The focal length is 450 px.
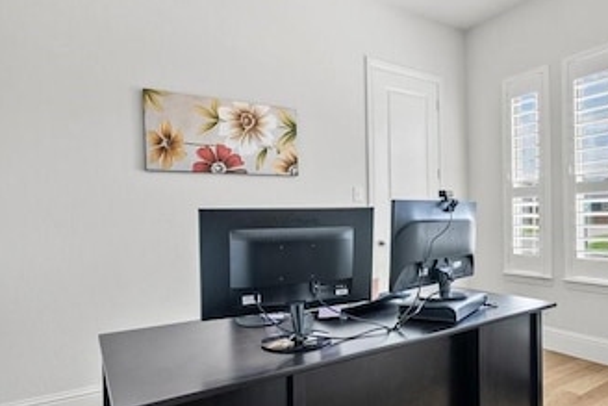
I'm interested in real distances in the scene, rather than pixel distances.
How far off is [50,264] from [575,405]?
3.16 m

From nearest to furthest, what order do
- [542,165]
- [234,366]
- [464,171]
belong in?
1. [234,366]
2. [542,165]
3. [464,171]

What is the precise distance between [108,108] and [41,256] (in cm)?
93

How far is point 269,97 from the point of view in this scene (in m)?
3.46

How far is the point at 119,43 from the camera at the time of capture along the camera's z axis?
120 inches

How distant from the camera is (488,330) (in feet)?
5.68

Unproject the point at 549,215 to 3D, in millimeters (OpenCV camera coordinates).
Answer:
(2069, 109, 3421)

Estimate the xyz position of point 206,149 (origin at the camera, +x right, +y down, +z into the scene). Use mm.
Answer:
(-592, -346, 3212)

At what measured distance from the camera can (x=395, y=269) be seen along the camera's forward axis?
1.73m

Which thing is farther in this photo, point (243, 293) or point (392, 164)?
point (392, 164)

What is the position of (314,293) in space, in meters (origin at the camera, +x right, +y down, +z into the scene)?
(0.05, 0.32, 1.59)

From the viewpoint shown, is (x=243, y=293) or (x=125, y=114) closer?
(x=243, y=293)

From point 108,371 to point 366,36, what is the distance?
3333 mm

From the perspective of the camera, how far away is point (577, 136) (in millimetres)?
3210

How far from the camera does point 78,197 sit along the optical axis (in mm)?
2928

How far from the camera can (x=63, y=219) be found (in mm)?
2891

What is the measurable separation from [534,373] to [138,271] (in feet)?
7.81

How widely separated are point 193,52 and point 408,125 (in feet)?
6.23

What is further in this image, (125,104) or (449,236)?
(125,104)

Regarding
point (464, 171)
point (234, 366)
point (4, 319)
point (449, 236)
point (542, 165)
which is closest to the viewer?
point (234, 366)

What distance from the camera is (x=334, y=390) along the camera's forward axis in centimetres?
147

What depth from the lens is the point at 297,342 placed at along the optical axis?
150 cm

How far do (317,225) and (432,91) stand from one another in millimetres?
3110
